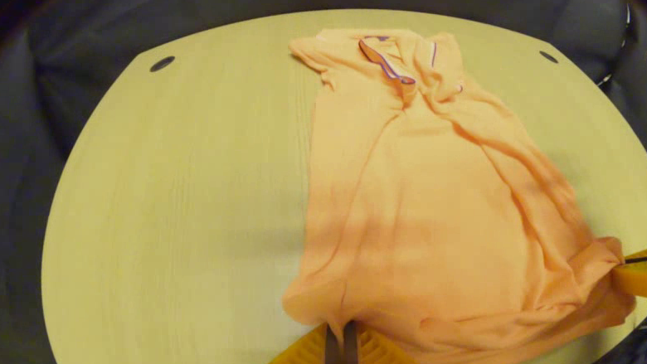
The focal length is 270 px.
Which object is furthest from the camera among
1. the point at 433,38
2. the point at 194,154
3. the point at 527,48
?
the point at 527,48

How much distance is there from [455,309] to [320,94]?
0.283 meters

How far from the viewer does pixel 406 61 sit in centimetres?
33.7

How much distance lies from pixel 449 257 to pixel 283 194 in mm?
155

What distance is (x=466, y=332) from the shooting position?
13.8 centimetres

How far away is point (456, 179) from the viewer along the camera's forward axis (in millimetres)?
227

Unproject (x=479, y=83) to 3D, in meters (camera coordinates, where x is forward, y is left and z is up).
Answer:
(0.326, -0.228, 0.178)

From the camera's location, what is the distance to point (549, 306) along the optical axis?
0.472ft

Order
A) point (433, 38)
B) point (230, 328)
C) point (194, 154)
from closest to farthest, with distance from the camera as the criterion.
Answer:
1. point (230, 328)
2. point (194, 154)
3. point (433, 38)

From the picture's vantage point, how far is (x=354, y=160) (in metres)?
0.241

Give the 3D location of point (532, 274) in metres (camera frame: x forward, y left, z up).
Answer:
(0.167, -0.186, -0.087)

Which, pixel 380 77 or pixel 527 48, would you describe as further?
pixel 527 48

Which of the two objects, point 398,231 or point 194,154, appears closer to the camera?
point 398,231

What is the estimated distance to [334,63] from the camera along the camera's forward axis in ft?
1.060

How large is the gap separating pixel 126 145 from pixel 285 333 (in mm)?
352

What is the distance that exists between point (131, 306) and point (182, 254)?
88 millimetres

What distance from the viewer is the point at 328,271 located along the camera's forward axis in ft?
0.618

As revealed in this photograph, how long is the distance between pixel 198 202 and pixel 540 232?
332 millimetres

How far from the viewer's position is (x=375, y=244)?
0.650ft

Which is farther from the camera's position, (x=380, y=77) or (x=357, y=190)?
(x=380, y=77)

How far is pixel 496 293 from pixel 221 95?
0.406 meters

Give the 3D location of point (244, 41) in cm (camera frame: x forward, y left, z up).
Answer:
(44.5, 16.0, 32.1)

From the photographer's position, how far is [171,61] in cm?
44.5
